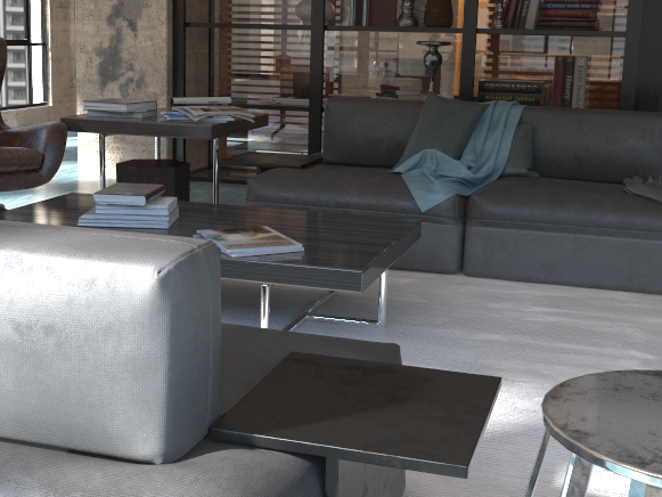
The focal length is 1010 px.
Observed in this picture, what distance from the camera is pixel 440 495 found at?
2.27 m

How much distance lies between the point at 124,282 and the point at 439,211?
9.55ft

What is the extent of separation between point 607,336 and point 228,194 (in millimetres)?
3252

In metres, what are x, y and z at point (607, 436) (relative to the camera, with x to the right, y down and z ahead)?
(0.38, 0.26, 1.40)

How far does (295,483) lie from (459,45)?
18.0 ft

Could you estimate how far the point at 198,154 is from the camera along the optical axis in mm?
7141

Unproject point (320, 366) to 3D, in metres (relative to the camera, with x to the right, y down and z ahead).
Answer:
(-0.02, 0.22, 1.92)

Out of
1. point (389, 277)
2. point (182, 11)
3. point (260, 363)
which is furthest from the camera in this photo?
point (182, 11)

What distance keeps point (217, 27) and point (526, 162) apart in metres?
3.28

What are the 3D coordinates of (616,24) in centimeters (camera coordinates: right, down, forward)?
(179, -140, 637)

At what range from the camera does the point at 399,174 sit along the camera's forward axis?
451 centimetres

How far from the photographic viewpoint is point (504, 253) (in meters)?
4.22

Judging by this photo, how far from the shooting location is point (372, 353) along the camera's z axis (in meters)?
2.08

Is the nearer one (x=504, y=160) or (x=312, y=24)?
(x=504, y=160)

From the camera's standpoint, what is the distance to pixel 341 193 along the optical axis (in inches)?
173

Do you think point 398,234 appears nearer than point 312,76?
Yes

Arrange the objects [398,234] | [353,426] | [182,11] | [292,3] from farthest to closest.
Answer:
1. [292,3]
2. [182,11]
3. [398,234]
4. [353,426]

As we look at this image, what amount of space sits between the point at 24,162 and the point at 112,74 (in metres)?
2.12

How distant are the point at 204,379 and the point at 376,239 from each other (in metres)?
1.92

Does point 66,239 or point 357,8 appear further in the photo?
point 357,8

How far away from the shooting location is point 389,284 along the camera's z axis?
4.14m

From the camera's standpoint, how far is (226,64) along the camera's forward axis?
281 inches

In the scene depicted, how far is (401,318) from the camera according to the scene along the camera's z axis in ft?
11.9
